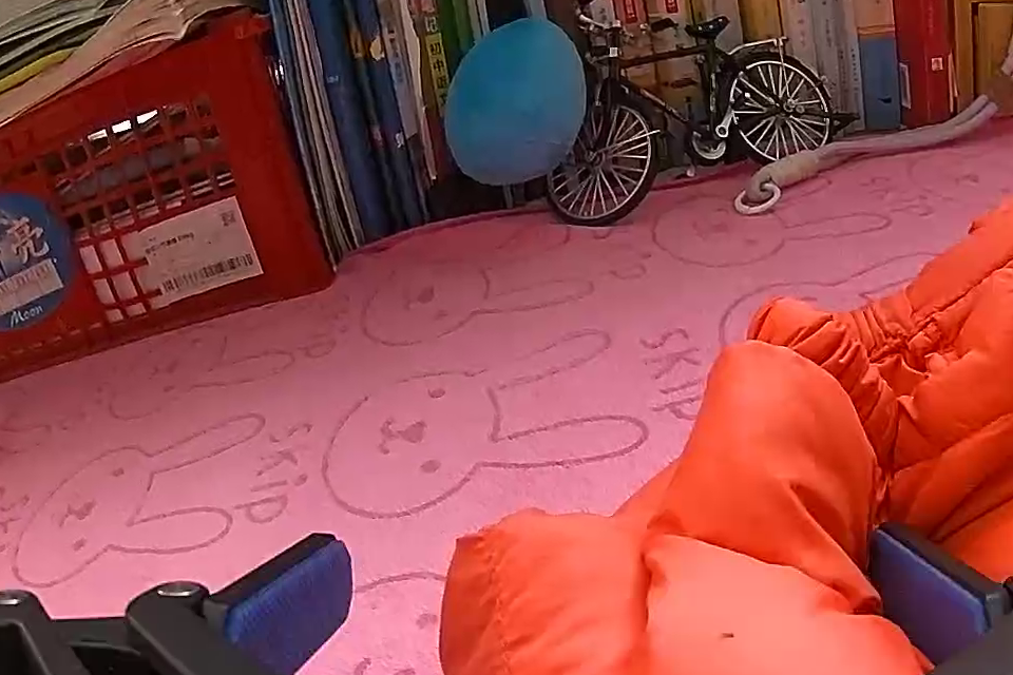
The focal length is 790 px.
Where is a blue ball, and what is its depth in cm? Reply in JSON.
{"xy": [516, 95], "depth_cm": 33.7}
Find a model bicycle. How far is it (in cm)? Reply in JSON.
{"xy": [768, 105], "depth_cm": 39.4}
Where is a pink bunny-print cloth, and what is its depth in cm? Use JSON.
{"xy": [475, 371], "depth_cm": 27.0}
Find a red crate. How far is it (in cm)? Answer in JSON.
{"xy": [135, 157], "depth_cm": 31.8}
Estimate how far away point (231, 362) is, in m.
0.31
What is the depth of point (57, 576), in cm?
20.0
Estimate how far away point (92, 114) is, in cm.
29.9
